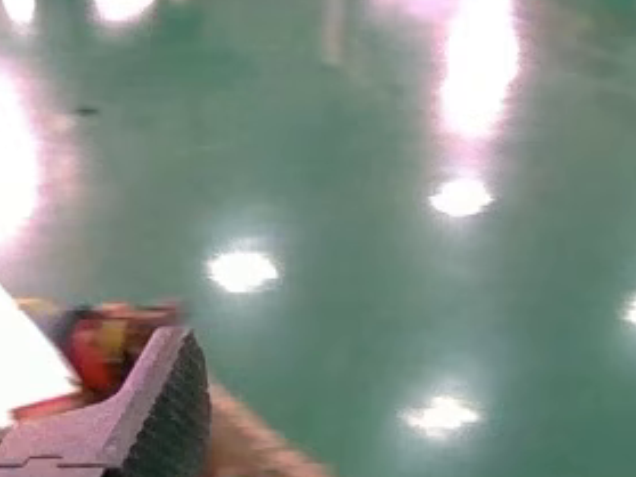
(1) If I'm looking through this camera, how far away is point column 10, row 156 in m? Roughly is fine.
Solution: 3.3 m
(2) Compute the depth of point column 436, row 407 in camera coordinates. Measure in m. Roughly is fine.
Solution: 2.2 m
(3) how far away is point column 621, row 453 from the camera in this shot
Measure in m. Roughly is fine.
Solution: 2.1 m
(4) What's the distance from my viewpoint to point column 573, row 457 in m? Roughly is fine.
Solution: 2.1 m
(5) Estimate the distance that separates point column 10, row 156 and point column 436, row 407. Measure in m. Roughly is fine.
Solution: 1.8 m
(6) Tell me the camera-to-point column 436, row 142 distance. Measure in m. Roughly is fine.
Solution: 3.5 m
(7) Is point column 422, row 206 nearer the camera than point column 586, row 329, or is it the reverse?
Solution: Point column 586, row 329
